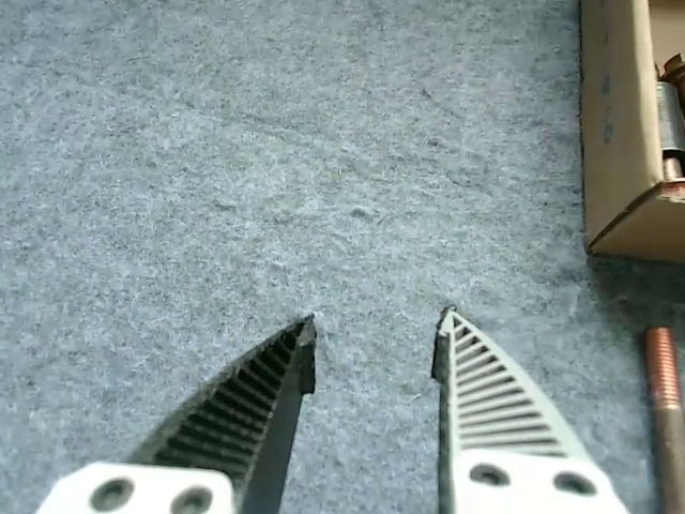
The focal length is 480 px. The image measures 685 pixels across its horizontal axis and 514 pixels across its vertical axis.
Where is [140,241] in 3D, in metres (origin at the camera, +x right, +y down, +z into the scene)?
(-0.087, -0.007, 0.209)

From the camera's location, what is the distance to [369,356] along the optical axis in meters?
0.18

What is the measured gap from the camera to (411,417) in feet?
0.57

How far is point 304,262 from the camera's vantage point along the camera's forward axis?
7.87 inches

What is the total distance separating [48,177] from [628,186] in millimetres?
241

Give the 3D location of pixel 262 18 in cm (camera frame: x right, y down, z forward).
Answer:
(-4.2, -12.5, 25.5)

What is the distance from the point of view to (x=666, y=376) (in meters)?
0.17

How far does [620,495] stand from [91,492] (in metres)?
0.16

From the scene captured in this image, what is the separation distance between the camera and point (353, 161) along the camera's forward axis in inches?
8.55

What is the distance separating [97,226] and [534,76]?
211mm

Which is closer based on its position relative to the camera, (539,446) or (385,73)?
(539,446)

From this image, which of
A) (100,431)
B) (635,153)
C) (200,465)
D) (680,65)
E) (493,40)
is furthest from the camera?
(493,40)

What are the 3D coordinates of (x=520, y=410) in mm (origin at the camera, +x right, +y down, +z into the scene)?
(33, 29, 91)

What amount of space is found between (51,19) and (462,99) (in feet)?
0.75

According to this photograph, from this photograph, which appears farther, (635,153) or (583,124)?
(583,124)

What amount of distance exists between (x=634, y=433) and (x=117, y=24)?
12.01 inches

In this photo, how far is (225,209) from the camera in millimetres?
213

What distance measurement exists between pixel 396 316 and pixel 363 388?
0.03 meters

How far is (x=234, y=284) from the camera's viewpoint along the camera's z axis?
0.20m

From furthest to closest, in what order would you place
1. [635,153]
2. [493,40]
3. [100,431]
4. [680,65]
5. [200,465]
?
[493,40], [680,65], [100,431], [635,153], [200,465]

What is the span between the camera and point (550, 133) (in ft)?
0.71

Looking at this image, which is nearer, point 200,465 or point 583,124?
point 200,465

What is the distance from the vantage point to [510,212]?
202 mm
